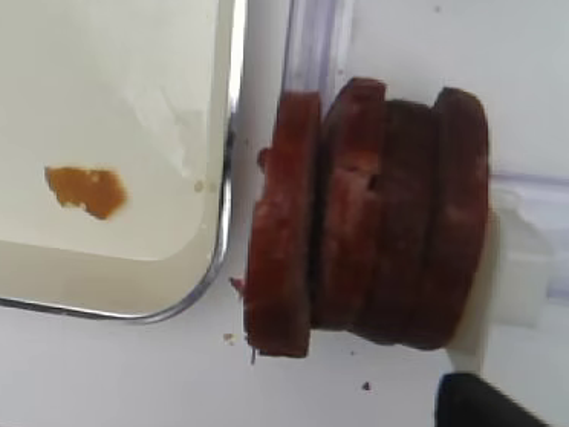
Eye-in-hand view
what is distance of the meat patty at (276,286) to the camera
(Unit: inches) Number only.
5.9
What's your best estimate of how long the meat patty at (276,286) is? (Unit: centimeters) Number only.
5.7
